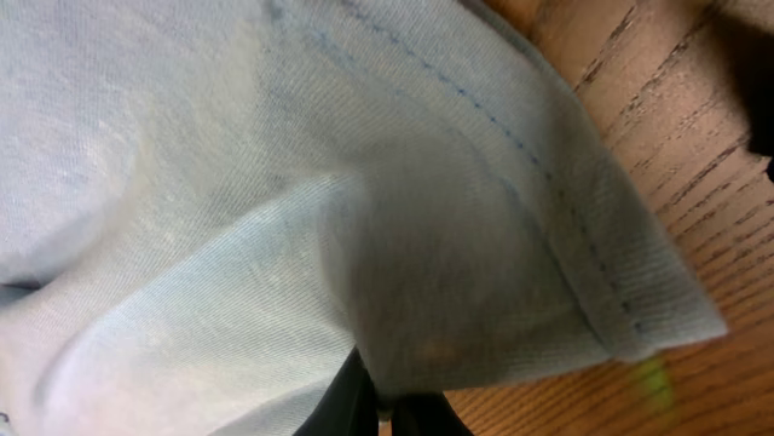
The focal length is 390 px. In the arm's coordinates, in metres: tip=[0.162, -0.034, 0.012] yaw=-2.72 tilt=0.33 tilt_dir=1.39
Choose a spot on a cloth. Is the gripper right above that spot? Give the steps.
Cloth: pixel (312, 176)
Where the gripper would land: (397, 295)
Error right in the image ~ -0.021 m
Error up in the image ~ 0.037 m
Image right, in the arm's axes = (cos(yaw), sin(yaw)) = (cos(-2.72), sin(-2.72)) = (-0.912, -0.409)
Image up, in the arm's axes = (-sin(yaw), cos(yaw)) = (0.409, -0.912)
Move = error right * image right + error up * image up = -0.021 * (-0.912, -0.409) + 0.037 * (0.409, -0.912) = (0.034, -0.025) m
Target = tip + move = (0.162, -0.034) + (0.034, -0.025) = (0.196, -0.059) m
Length of the move = sqrt(0.034**2 + (-0.025)**2) = 0.042 m
Lined up (within 0.02 m)? 0.042 >= 0.02, so no
